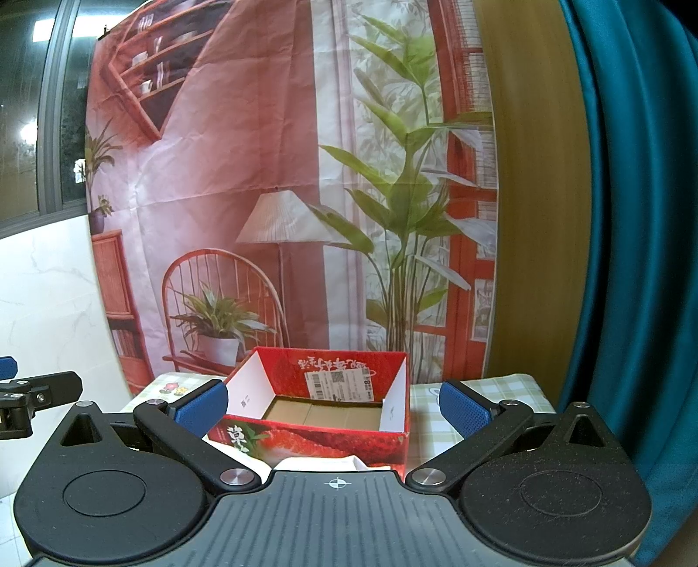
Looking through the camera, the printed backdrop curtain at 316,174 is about 0.68 metres away.
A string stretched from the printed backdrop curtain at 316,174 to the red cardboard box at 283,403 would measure 0.50 metres.
